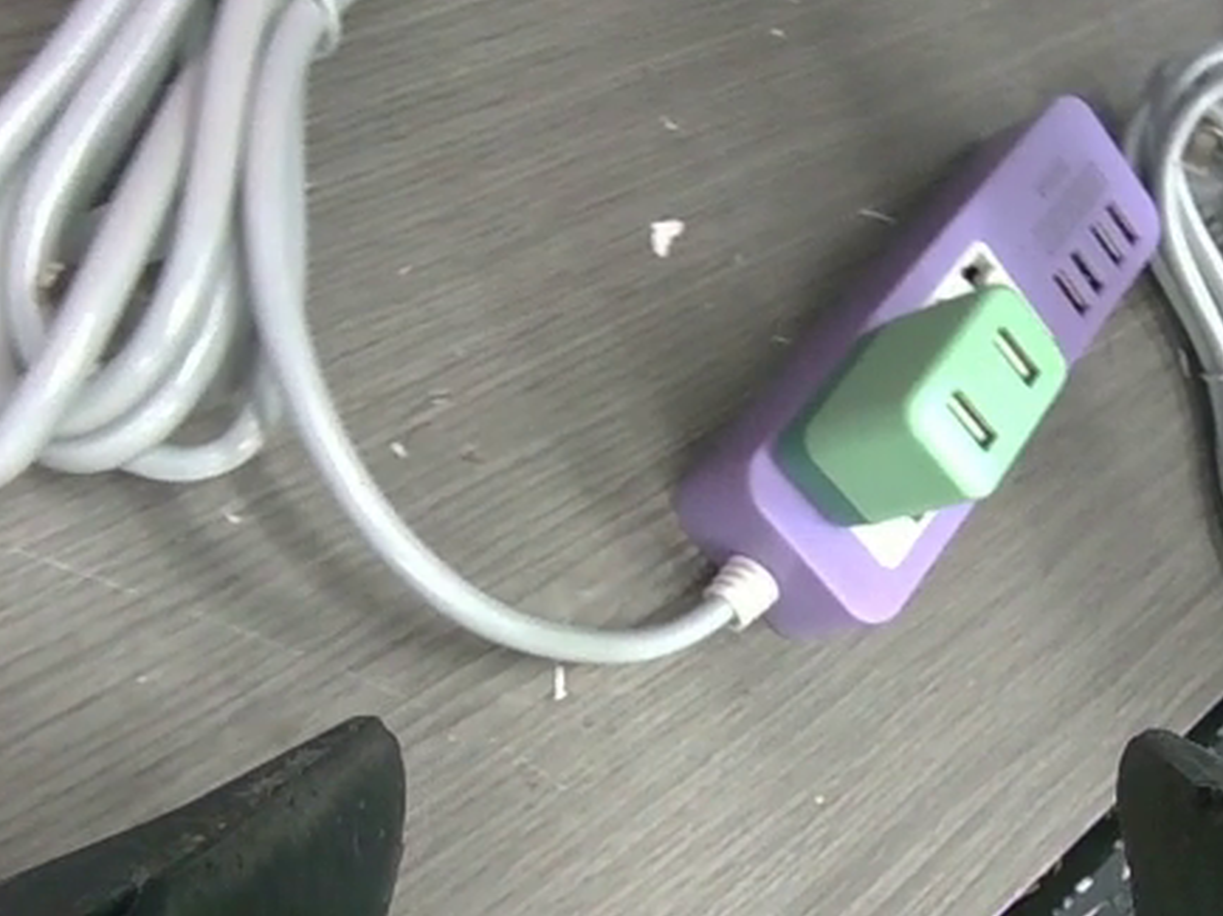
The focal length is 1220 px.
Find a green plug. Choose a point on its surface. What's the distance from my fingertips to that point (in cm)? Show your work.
Where the fingertips would meet: pixel (757, 760), depth ≈ 14.9 cm
Green plug: pixel (922, 421), depth ≈ 21.8 cm
Forward = object depth - fingertip depth = 21.8 - 14.9 = 6.9 cm
Right of the fingertips ≈ 2.8 cm
Down from the fingertips ≈ -5.2 cm
Distance = √(forward² + right² + down²) = √(6.9² + 2.8² + (-5.2)²) = 9.1 cm
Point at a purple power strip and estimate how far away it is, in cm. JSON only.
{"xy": [1038, 218], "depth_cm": 30.5}
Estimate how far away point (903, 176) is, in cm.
32.2
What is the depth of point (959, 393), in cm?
22.3
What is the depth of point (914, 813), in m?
0.306
